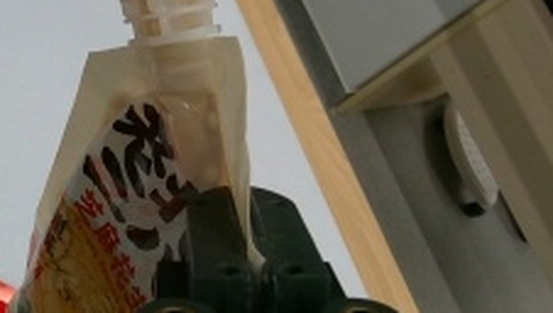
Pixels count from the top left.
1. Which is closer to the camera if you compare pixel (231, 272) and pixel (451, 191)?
Pixel (231, 272).
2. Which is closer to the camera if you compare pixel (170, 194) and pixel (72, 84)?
Pixel (170, 194).
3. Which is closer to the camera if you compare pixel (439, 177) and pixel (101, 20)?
Pixel (101, 20).
